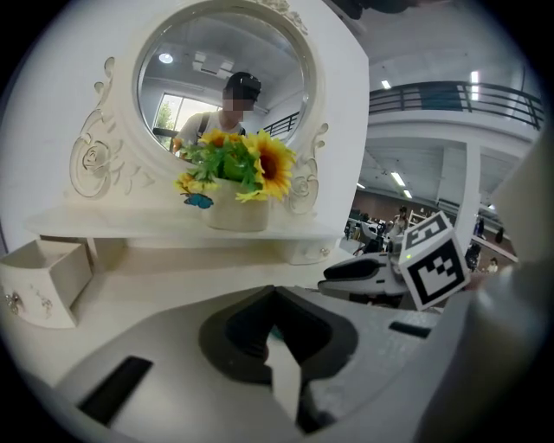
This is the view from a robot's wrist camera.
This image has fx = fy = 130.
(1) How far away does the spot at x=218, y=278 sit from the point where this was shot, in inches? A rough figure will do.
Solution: Approximately 8 in.
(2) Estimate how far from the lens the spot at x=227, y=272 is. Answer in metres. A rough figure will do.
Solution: 0.24 m, roughly.
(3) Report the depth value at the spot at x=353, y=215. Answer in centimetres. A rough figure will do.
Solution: Somewhere near 522 cm.
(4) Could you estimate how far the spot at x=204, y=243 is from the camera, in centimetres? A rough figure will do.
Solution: About 29 cm from the camera.
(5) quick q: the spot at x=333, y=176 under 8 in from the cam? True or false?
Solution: false
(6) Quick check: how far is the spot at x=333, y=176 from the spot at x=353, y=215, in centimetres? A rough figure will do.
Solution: Best guess: 572 cm.
